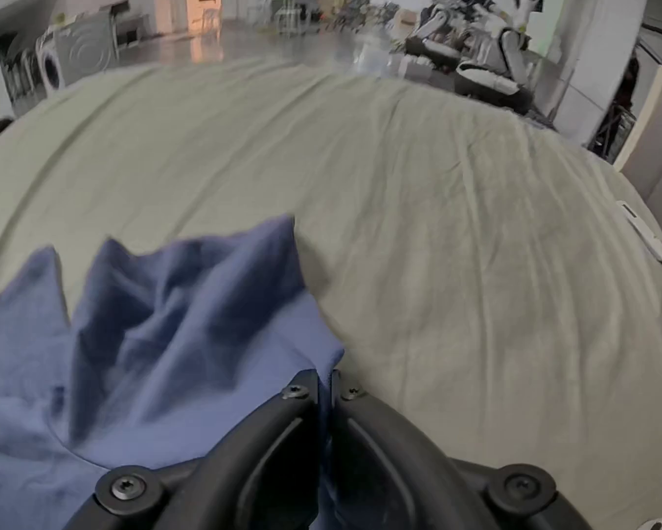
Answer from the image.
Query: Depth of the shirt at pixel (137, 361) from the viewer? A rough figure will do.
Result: About 13 cm.
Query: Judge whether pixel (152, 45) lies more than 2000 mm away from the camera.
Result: yep
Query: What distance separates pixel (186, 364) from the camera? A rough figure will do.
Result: Approximately 13 cm.
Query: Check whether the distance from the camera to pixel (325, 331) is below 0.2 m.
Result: yep
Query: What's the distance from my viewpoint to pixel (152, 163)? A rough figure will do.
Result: It's about 26 cm away.
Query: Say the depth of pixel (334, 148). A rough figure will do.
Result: That's 30 cm.
